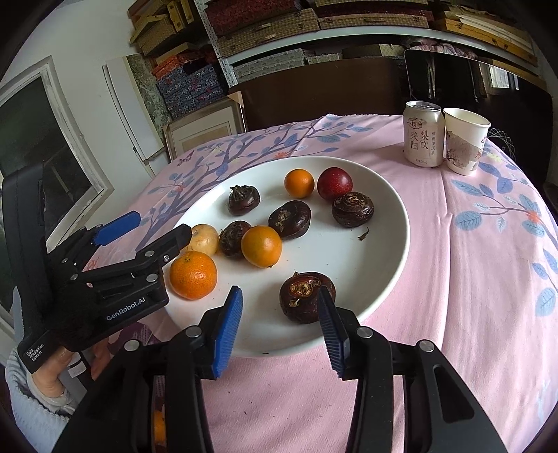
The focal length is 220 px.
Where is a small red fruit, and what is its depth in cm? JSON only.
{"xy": [334, 181], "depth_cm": 21.7}
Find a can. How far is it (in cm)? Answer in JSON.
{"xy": [423, 118], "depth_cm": 20.0}
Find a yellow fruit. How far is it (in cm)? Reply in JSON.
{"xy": [204, 241], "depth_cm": 21.1}
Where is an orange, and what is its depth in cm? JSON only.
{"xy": [192, 276], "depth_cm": 17.1}
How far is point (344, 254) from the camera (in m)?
0.188
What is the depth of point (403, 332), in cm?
12.8
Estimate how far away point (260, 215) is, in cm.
26.2
